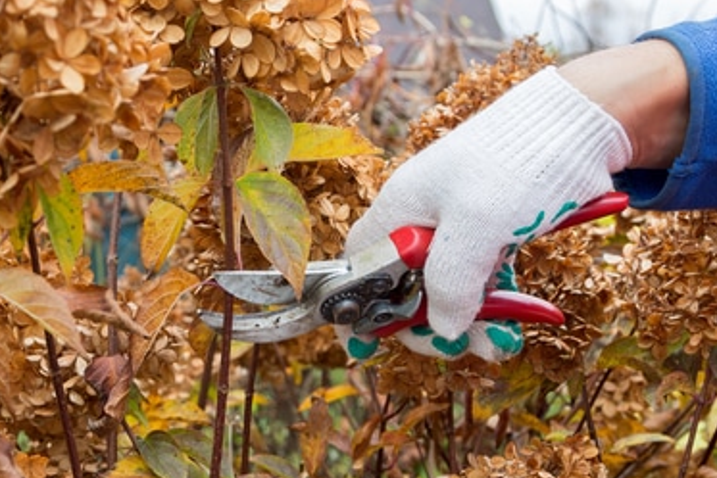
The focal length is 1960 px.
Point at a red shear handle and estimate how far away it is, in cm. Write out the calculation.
Pixel: (494, 311)
Edges: (377, 331), (562, 310)
Size in the image = sqrt((562 - 377)^2 + (331 - 310)^2) = 186 px
Real size ≈ 9.0 cm
Distance from the camera = focal length * real size / size in the image = 1960 * 9.0 / 186 = 94.8 cm
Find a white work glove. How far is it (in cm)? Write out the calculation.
Pixel: (491, 204)
Edges: (368, 358), (579, 93)
Size in the image = sqrt((579 - 368)^2 + (358 - 93)^2) = 339 px
Real size ≈ 15.9 cm
Distance from the camera = focal length * real size / size in the image = 1960 * 15.9 / 339 = 91.9 cm
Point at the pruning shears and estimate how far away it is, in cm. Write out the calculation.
Pixel: (373, 288)
Edges: (200, 315), (627, 204)
Size in the image = sqrt((627 - 200)^2 + (315 - 204)^2) = 441 px
Real size ≈ 21.1 cm
Distance from the camera = focal length * real size / size in the image = 1960 * 21.1 / 441 = 93.8 cm
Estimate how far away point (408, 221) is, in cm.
92.9
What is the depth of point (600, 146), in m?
0.937
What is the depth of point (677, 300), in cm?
94.4
